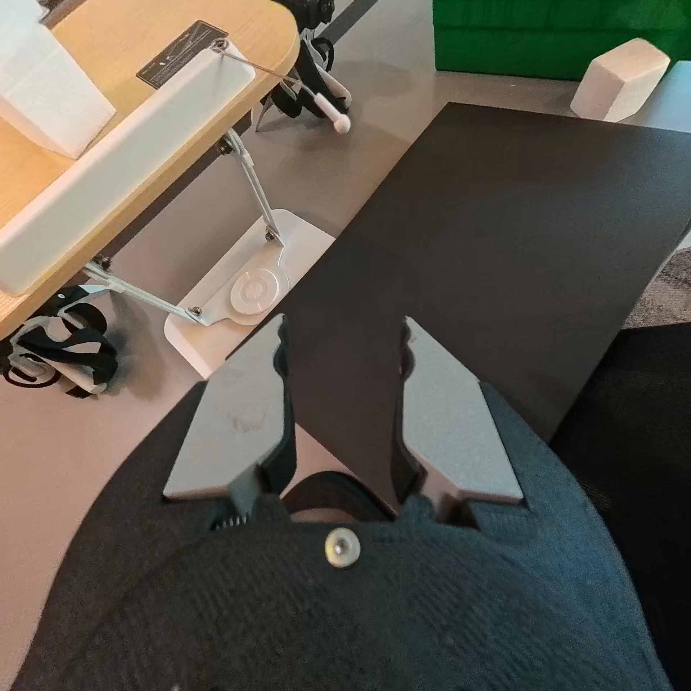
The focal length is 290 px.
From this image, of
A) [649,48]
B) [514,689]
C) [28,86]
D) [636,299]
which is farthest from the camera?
[649,48]

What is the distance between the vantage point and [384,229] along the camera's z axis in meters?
0.34

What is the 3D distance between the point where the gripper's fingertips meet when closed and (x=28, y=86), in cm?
24.0

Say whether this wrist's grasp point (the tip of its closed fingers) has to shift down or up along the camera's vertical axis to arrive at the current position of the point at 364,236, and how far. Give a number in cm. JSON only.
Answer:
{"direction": "up", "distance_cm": 11.4}

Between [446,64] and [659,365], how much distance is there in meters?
0.46

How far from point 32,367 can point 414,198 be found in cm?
49.8

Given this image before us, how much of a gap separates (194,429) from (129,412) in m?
0.35

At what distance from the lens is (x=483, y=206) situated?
31.5cm

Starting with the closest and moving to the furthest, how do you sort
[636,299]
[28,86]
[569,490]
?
[569,490] → [28,86] → [636,299]

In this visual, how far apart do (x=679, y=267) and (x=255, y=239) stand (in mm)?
1396

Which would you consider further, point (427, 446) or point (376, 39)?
point (376, 39)

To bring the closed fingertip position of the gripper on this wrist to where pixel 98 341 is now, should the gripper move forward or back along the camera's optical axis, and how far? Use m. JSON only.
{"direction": "forward", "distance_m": 0.191}

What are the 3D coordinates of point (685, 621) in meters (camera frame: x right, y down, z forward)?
(0.171, 0.139, 0.146)

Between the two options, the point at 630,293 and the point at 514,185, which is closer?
the point at 630,293

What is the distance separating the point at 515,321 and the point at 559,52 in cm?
34.4

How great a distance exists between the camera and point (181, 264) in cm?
40.3

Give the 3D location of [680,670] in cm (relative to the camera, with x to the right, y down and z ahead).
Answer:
(17.0, 16.5, 14.7)

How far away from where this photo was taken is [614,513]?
0.18m

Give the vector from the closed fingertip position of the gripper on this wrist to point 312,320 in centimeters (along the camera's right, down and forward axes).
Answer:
(-3.6, -1.3, 16.6)

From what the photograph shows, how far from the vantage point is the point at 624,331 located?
0.859 ft

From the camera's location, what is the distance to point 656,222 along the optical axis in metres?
0.26

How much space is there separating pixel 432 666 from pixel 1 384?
0.61 meters

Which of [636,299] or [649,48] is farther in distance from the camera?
[649,48]

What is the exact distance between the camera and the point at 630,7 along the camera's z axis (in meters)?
0.28

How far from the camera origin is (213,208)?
426 millimetres

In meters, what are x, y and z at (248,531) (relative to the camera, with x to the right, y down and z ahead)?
(-0.017, 0.033, 0.052)

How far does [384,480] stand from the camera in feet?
0.82
